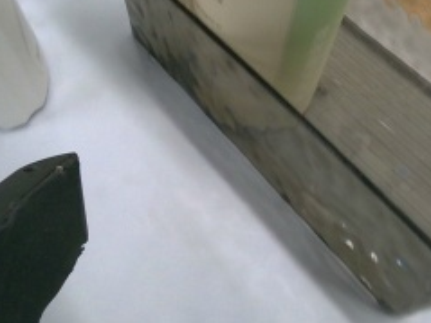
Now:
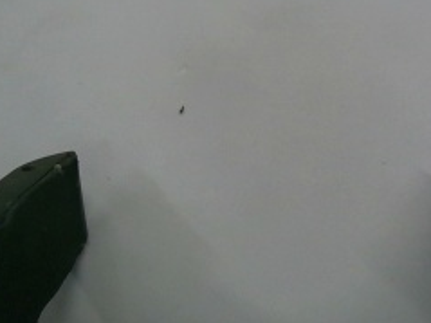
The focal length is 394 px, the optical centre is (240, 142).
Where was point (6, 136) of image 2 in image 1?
out of view
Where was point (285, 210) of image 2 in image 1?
out of view
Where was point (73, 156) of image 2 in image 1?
on the gripper
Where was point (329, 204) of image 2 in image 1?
out of view
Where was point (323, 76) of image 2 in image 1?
out of view
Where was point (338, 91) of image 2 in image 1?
out of view
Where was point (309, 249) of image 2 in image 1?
out of view
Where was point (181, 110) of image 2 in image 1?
out of view
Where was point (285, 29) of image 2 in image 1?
out of view
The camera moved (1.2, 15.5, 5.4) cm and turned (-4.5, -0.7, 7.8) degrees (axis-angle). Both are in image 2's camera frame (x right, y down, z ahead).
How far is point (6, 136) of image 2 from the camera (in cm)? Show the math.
In image 1: out of view, so can't triangulate
Estimated depth ≈ 10.8 cm
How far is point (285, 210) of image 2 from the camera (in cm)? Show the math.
In image 1: out of view, so can't triangulate
Estimated depth ≈ 9.8 cm
